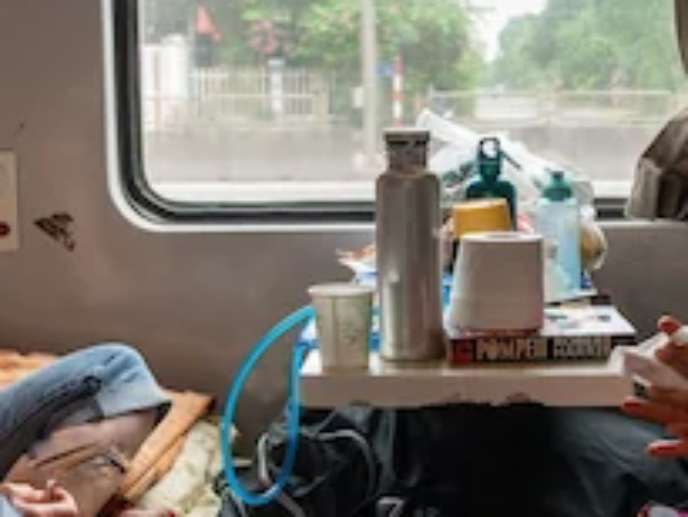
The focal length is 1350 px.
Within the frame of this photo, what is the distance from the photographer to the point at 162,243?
9.00 ft

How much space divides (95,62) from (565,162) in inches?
38.5

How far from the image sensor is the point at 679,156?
256 cm

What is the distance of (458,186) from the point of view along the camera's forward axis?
2.34 meters

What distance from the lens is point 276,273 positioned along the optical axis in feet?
8.91

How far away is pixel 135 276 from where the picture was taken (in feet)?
9.03

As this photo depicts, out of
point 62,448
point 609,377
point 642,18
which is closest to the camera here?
point 609,377

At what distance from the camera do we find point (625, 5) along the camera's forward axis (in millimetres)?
2691

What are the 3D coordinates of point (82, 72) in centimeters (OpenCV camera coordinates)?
(-52, -37, 269)

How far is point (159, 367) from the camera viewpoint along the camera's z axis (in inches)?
109

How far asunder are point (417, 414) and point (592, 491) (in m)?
0.32

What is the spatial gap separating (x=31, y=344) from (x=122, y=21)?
0.68m

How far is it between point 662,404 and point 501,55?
1402 millimetres

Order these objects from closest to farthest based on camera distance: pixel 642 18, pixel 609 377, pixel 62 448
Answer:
pixel 609 377
pixel 62 448
pixel 642 18

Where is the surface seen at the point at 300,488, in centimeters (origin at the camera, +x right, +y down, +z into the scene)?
(-7, 38, 232)

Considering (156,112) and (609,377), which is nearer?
(609,377)

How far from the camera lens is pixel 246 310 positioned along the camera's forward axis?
274cm

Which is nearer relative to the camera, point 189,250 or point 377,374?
point 377,374

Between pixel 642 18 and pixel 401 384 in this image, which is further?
pixel 642 18

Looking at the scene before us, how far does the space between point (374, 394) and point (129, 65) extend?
1236 mm

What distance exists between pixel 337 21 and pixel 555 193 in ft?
2.47

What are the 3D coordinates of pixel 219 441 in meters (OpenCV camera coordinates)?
(-0.23, 0.34, 2.56)

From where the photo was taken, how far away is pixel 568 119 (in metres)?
2.76
